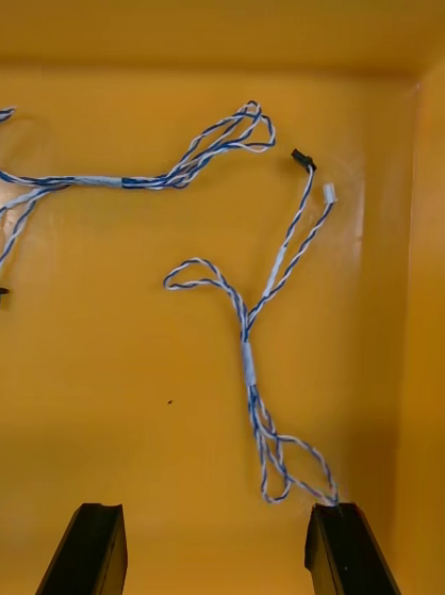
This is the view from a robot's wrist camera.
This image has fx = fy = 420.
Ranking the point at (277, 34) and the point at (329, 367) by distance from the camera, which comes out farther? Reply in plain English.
Probably the point at (329, 367).

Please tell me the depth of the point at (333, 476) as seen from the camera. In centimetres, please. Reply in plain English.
The point at (333, 476) sits about 20.7 centimeters away.

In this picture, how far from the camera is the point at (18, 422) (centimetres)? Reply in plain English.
19.3 centimeters, roughly.

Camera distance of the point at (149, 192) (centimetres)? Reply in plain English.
It's roughly 18.9 centimeters from the lens.

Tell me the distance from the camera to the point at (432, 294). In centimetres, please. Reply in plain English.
That's 18.6 centimeters.

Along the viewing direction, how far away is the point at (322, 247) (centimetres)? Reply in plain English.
The camera is 19.7 centimeters from the point at (322, 247).

